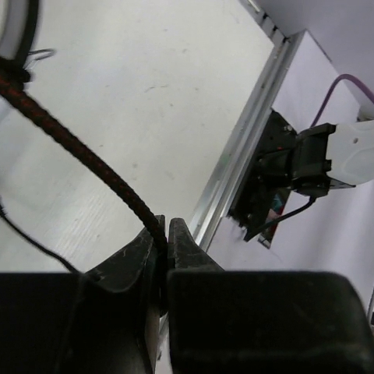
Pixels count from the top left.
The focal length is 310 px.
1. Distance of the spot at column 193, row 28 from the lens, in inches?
17.3 in
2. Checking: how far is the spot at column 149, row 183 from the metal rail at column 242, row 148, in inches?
7.3 in
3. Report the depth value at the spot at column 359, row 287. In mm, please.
672 mm
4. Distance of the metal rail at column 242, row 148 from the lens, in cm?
50.2 cm
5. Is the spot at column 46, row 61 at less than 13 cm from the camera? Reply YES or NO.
NO
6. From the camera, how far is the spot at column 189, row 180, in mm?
426 mm
